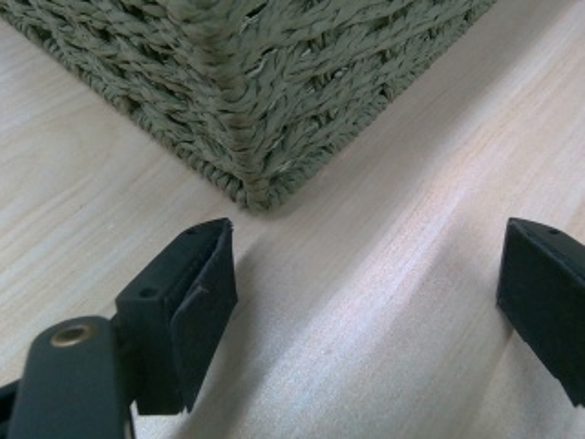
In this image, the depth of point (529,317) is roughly 7.1 cm.
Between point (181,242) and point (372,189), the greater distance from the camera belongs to point (372,189).
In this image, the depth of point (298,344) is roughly 10.2 cm.
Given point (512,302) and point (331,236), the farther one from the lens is point (331,236).
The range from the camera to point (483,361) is 9.7 cm.
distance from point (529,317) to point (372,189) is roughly 6.2 cm
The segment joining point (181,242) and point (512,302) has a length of 7.0 cm.
